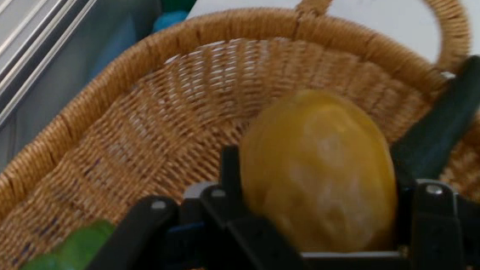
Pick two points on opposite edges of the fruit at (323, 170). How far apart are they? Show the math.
Actual size ≈ 4.4 cm
Edges: (241, 174), (392, 168)
Apparent size = sqrt((392 - 241)^2 + (174 - 168)^2) = 151 px
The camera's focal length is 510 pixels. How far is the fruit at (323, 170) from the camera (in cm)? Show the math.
Depth = focal length * actual size / apparent size = 510 * 4.4 / 151 = 14.9 cm
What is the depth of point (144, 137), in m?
0.35
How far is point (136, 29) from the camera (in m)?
0.89
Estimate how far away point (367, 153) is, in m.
0.15
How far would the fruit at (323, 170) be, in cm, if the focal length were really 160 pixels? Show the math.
Depth = focal length * actual size / apparent size = 160 * 4.4 / 151 = 4.7 cm
